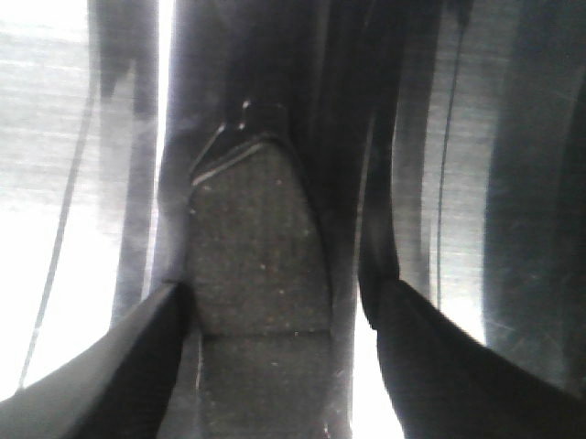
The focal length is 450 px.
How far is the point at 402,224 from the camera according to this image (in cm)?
12.0

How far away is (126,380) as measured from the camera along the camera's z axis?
0.080m

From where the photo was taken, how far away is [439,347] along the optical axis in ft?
0.278

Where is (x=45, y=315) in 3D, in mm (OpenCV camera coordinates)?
(-64, 31, 124)

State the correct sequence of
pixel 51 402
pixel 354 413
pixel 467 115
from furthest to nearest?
pixel 354 413, pixel 467 115, pixel 51 402

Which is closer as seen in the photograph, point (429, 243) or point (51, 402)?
point (51, 402)

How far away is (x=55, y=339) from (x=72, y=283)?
19 mm

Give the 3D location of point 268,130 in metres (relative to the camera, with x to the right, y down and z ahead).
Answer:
(-0.003, -0.017, 0.108)

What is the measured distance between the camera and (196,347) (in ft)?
0.413

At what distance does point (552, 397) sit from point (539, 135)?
0.229 feet

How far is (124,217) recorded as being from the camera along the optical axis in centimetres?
11.5

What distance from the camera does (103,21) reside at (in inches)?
3.94

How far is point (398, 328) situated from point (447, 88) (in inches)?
2.28

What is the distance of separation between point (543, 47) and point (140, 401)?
117 mm

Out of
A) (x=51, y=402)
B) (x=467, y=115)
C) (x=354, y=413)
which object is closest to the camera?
(x=51, y=402)

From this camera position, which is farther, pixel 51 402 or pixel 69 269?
pixel 69 269

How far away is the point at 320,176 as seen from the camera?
0.115 metres

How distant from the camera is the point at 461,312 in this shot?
0.129 metres

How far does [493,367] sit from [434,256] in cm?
5.0

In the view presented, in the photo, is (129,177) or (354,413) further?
(354,413)

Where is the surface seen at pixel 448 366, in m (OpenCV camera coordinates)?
(0.029, 0.029, 0.079)

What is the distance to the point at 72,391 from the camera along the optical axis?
0.229 feet

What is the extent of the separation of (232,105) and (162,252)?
0.043 metres
